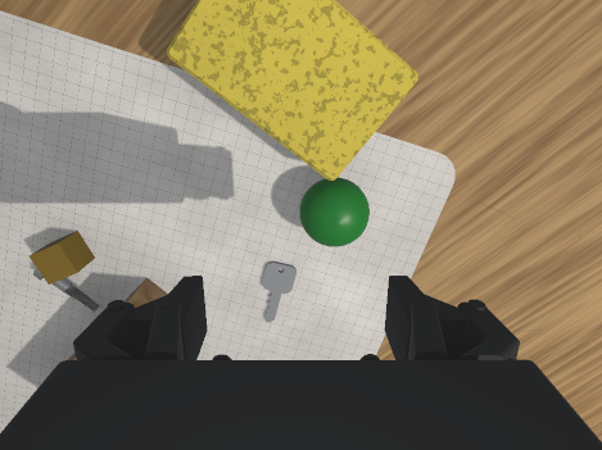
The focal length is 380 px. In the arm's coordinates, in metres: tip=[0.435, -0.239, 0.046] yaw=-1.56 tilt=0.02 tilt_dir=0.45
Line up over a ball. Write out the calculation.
Ball: pixel (334, 212)
Where the gripper would land: (296, 204)
Error right in the picture: about 0.021 m
Error up in the picture: about 0.009 m (measured in the arm's xy plane; from this camera angle, the point appears below the landing spot)
Picture right, in the arm's axes = (cos(yaw), sin(yaw)) = (cos(-1.56), sin(-1.56)) = (0.011, -1.000)
Picture up, in the arm's axes = (-sin(yaw), cos(yaw)) = (1.000, 0.011)
Move = error right * picture right + error up * picture up = 0.021 * (0.011, -1.000) + 0.009 * (1.000, 0.011) = (0.009, -0.021) m
New position = tip + move = (0.435, -0.239) + (0.009, -0.021) = (0.444, -0.260) m
Distance to move = sqrt(0.009^2 + (-0.021)^2) = 0.023 m
Lined up before moving (within 0.02 m)? 0.023 >= 0.02, so no
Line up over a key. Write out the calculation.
Key: pixel (277, 285)
Where the gripper would land: (296, 204)
Error right in the picture: about -0.014 m
Error up in the picture: about -0.059 m
Picture right, in the arm's axes = (cos(yaw), sin(yaw)) = (cos(-1.56), sin(-1.56)) = (0.011, -1.000)
Picture up, in the arm's axes = (-sin(yaw), cos(yaw)) = (1.000, 0.011)
Move = error right * picture right + error up * picture up = -0.014 * (0.011, -1.000) + (-0.059) * (1.000, 0.011) = (-0.059, 0.013) m
New position = tip + move = (0.435, -0.239) + (-0.059, 0.013) = (0.376, -0.226) m
Distance to move = sqrt((-0.059)^2 + 0.013^2) = 0.060 m
Lined up before moving (within 0.02 m)? 0.060 >= 0.02, so no
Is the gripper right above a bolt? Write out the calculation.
Bolt: pixel (72, 291)
Where the gripper would land: (296, 204)
Error right in the picture: about -0.159 m
Error up in the picture: about -0.061 m
Picture right, in the arm's axes = (cos(yaw), sin(yaw)) = (cos(-1.56), sin(-1.56)) = (0.011, -1.000)
Picture up, in the arm's axes = (-sin(yaw), cos(yaw)) = (1.000, 0.011)
Move = error right * picture right + error up * picture up = -0.159 * (0.011, -1.000) + (-0.061) * (1.000, 0.011) = (-0.063, 0.158) m
New position = tip + move = (0.435, -0.239) + (-0.063, 0.158) = (0.372, -0.081) m
Distance to move = sqrt((-0.063)^2 + 0.158^2) = 0.170 m
Lined up (within 0.02 m)? 0.170 >= 0.02, so no
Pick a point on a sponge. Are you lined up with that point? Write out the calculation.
Sponge: pixel (292, 60)
Where the gripper would land: (296, 204)
Error right in the picture: about -0.002 m
Error up in the picture: about 0.088 m
Picture right, in the arm's axes = (cos(yaw), sin(yaw)) = (cos(-1.56), sin(-1.56)) = (0.011, -1.000)
Picture up, in the arm's axes = (-sin(yaw), cos(yaw)) = (1.000, 0.011)
Move = error right * picture right + error up * picture up = -0.002 * (0.011, -1.000) + 0.088 * (1.000, 0.011) = (0.088, 0.003) m
New position = tip + move = (0.435, -0.239) + (0.088, 0.003) = (0.523, -0.236) m
Distance to move = sqrt(0.088^2 + 0.003^2) = 0.088 m
Lined up (within 0.02 m)? 0.088 >= 0.02, so no
